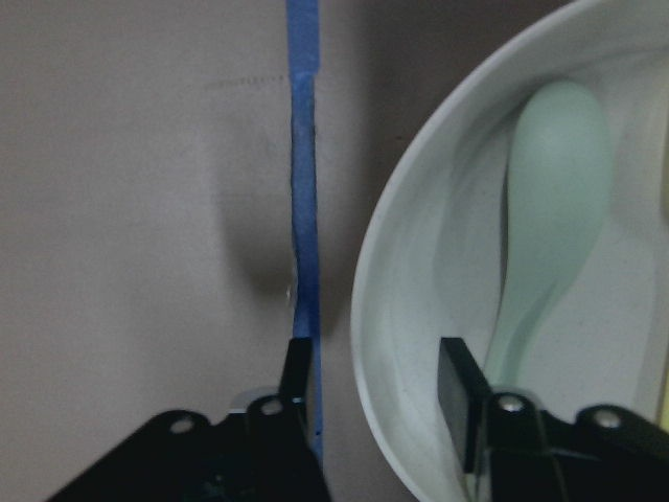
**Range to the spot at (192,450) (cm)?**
9.9

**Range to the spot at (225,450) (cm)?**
10.4

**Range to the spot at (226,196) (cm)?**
16.7

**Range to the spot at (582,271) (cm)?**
17.7

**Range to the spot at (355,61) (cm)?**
15.6

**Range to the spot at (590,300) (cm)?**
18.1

